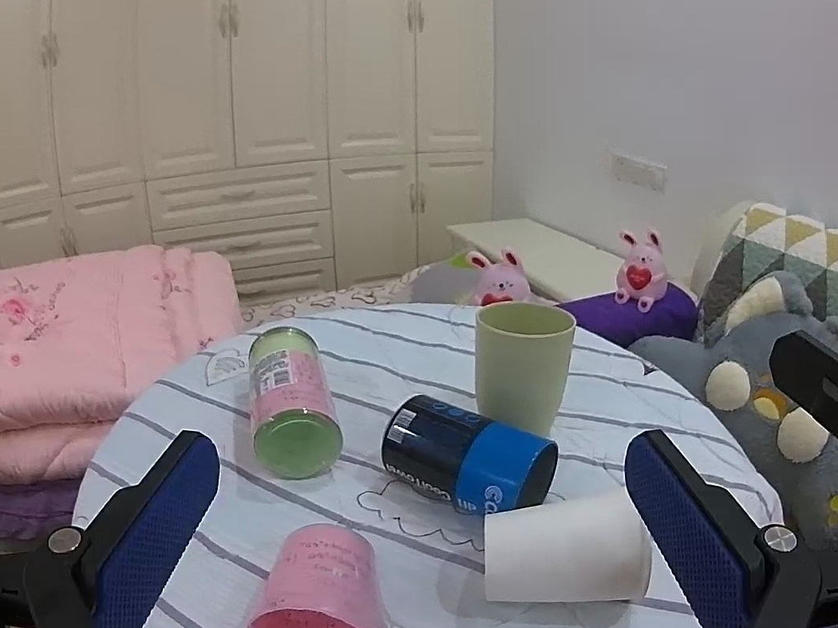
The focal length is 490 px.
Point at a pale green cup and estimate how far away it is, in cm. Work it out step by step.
Location: (524, 367)
Edge pixels: (476, 358), (568, 374)
Span in the image = √((568 − 476)² + (374 − 358)²) = 93 px
Actual span ≈ 7.2 cm
Depth = focal length × actual span ÷ span in the image = 490 × 7.2 ÷ 93 = 37.9 cm
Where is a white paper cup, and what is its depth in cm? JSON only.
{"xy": [561, 550], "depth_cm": 22.1}
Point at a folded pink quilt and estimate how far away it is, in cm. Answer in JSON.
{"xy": [46, 358], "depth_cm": 76.4}
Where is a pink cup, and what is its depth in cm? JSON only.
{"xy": [321, 602], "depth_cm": 18.5}
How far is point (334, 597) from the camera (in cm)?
19.1
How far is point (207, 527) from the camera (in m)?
0.29
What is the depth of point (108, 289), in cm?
113.0
